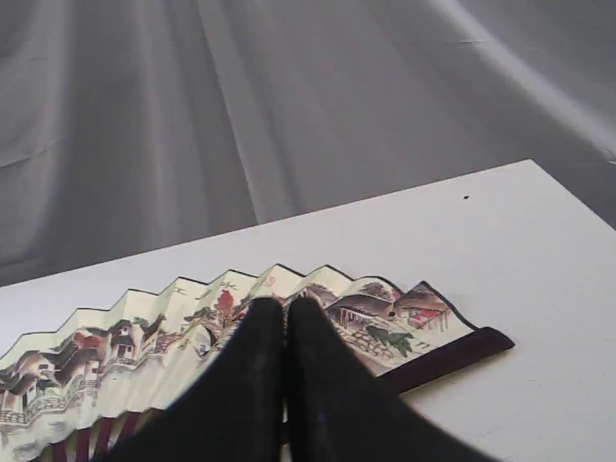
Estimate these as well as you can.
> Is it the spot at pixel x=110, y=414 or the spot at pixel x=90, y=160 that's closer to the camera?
spot at pixel x=110, y=414
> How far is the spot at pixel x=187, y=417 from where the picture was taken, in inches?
2.8
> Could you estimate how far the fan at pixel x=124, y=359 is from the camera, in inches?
20.6
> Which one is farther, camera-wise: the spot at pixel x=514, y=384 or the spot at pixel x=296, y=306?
spot at pixel x=514, y=384
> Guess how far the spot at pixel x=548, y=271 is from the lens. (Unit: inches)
19.5
